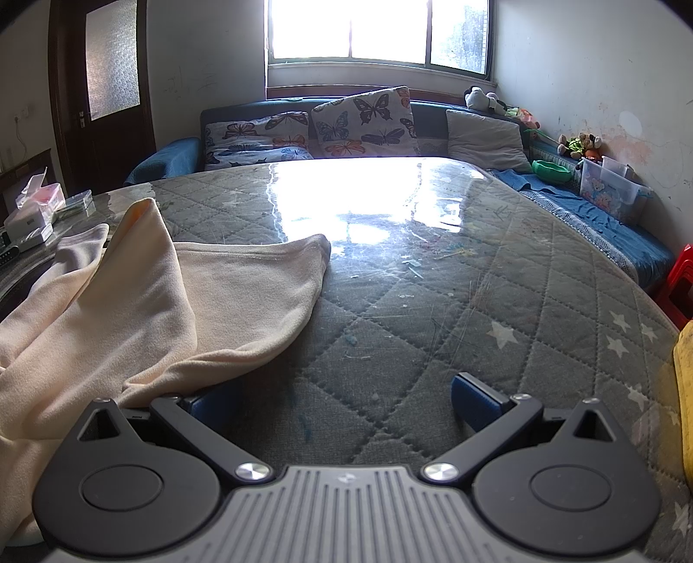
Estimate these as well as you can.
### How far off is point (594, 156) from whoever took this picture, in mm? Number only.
1468

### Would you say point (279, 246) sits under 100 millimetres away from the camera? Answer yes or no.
no

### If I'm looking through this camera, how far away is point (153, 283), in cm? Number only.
18.2

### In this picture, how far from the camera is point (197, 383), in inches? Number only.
4.1

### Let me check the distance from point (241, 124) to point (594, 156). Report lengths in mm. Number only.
2228

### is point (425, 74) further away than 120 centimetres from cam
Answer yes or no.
yes

